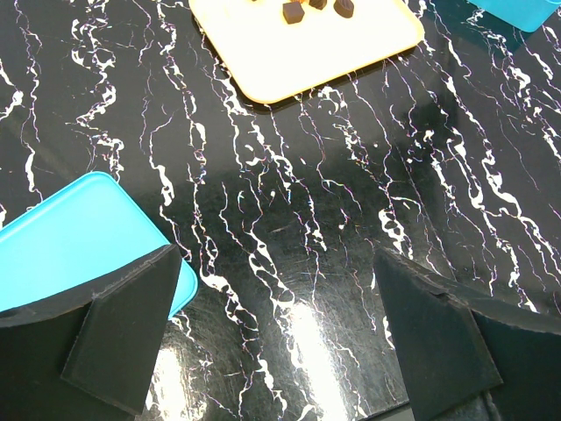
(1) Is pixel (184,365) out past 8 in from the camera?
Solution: yes
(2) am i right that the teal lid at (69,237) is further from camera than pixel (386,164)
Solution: no
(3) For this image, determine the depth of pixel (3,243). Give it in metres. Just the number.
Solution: 0.353
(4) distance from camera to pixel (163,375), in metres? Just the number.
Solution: 0.332
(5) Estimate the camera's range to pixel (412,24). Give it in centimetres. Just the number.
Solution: 52.5
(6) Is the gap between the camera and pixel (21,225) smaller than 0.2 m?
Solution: no
